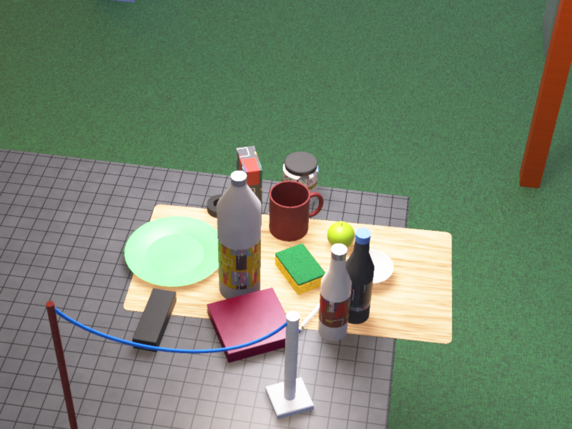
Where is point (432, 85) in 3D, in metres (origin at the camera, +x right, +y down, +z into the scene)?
(0.562, -0.496, 3.948)

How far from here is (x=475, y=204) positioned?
344.7cm

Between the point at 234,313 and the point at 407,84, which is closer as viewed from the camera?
the point at 234,313

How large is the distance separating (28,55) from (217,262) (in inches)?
84.40

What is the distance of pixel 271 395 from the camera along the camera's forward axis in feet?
6.410

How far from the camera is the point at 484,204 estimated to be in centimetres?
345.1

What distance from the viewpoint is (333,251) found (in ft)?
6.352

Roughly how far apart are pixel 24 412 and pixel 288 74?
229.7 centimetres

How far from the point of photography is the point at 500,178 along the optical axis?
11.652ft

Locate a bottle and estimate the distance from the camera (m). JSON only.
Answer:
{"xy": [334, 297], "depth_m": 1.987}

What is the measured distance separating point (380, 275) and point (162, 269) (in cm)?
46.9

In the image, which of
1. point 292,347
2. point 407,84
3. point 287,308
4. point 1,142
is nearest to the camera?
point 292,347

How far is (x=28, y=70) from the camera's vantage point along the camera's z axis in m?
3.958

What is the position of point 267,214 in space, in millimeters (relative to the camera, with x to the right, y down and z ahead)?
(-42, 1, 2349)

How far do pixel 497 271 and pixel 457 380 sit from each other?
47.0 cm

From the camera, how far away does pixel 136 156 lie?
3593mm

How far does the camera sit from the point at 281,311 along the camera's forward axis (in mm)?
2093
